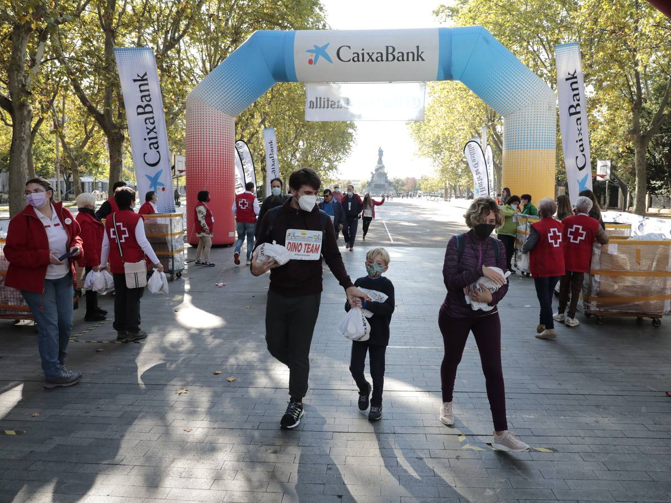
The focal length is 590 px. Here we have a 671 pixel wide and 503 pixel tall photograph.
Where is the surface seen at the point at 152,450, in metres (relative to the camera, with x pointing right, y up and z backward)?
(-1.25, -1.37, -4.10)

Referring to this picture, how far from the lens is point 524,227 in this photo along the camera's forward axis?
1338 cm

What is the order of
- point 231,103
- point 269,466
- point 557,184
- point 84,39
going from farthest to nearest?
1. point 557,184
2. point 231,103
3. point 84,39
4. point 269,466

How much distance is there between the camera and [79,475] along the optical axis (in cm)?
376

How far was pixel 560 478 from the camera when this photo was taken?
3.69m

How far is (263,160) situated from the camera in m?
44.3

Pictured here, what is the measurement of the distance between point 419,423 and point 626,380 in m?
2.38

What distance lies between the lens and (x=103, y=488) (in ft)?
11.8

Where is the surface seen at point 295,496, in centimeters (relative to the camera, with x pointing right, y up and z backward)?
(-23, -144, -349)

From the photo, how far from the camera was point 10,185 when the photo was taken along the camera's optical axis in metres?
14.3

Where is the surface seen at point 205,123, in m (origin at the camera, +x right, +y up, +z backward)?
(-3.61, 3.55, -16.57)

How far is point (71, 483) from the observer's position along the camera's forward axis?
366 centimetres

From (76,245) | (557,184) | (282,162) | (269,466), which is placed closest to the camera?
(269,466)

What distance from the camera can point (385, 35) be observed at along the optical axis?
14.6m

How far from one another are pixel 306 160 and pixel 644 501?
48.3 meters

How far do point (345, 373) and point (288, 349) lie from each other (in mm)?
1416

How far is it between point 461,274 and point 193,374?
2996 mm

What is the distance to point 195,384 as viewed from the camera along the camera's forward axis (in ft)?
18.0

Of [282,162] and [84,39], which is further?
[282,162]

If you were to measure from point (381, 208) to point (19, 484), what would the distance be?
5865 centimetres

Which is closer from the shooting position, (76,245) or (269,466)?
(269,466)

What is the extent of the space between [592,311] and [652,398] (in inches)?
124

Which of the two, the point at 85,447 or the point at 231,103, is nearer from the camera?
the point at 85,447
